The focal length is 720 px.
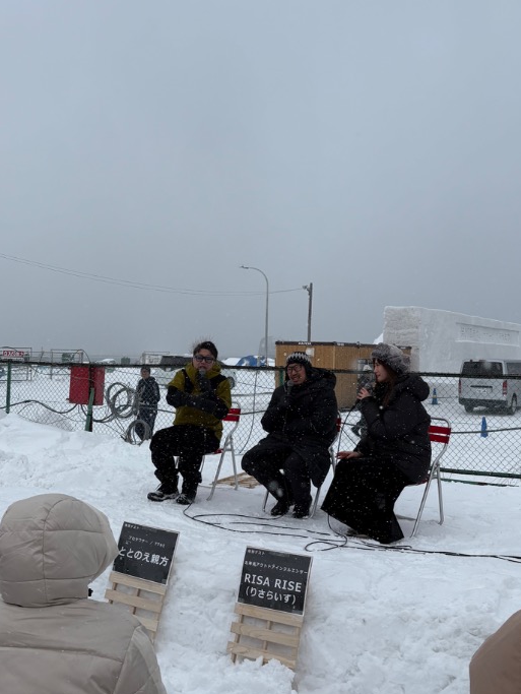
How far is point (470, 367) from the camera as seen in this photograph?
2528 centimetres

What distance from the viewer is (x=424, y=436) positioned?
18.2ft

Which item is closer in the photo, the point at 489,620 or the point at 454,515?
the point at 489,620

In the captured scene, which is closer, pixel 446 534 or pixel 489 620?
pixel 489 620

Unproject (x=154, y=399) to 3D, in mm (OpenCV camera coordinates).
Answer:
(-1716, 867, 11578)

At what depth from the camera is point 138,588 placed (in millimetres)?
4764

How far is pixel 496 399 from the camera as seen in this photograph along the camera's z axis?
1781 cm

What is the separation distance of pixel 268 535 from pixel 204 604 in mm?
993

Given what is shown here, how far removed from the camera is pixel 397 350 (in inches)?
234

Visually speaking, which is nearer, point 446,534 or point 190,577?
point 190,577

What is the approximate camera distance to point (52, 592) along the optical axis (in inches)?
76.5

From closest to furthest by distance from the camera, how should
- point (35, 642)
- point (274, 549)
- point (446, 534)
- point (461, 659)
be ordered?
1. point (35, 642)
2. point (461, 659)
3. point (274, 549)
4. point (446, 534)

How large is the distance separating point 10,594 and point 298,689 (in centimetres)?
267

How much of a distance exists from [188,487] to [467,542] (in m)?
2.37

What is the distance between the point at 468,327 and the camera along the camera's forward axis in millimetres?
28889

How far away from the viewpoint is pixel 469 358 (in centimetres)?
2842

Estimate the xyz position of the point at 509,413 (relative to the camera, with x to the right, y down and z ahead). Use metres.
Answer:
(6.14, 1.65, 18.09)

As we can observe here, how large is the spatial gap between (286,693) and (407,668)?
2.26ft

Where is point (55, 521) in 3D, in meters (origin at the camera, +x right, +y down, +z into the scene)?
(-0.56, 0.47, 1.92)

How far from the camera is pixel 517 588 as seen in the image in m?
4.36

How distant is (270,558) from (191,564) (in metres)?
0.61

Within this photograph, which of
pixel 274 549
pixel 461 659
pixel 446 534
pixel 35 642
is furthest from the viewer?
pixel 446 534

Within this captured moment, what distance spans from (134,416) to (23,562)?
9.62m
